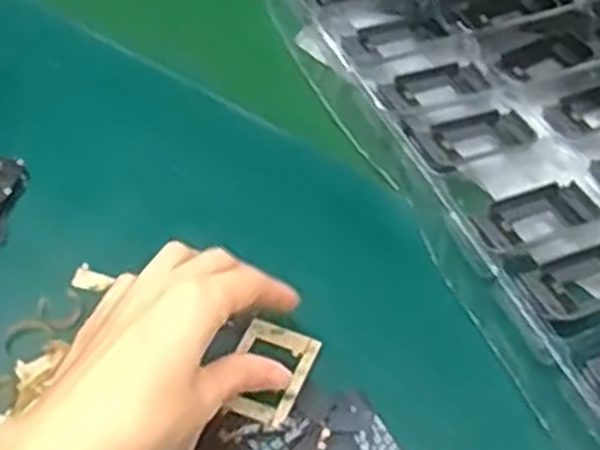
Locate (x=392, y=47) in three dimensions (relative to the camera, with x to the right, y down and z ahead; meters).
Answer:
(0.065, -0.124, 0.585)

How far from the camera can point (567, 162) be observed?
1.687 ft

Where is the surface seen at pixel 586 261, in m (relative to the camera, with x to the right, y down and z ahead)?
(0.157, 0.020, 0.461)

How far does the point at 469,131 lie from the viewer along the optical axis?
0.530 metres

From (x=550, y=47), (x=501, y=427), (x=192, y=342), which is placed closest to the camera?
(x=192, y=342)

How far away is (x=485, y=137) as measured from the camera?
52.7cm

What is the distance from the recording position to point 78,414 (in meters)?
0.330

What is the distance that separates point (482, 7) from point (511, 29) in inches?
1.31

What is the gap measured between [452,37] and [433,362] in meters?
0.253

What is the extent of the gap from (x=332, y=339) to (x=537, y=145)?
185 millimetres

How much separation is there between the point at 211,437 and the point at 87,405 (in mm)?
99

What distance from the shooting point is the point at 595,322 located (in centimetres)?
42.9

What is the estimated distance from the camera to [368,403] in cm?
42.5

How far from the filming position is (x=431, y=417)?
42.1 cm

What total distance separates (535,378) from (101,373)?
21.4 centimetres

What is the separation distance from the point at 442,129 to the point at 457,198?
5.6cm

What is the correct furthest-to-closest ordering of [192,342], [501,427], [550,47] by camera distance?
1. [550,47]
2. [501,427]
3. [192,342]

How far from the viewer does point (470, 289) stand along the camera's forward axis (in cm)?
45.9

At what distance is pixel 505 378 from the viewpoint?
16.98 inches

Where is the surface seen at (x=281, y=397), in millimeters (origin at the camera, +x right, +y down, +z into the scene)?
(-9, 86, 426)

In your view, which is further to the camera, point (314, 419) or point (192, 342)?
point (314, 419)
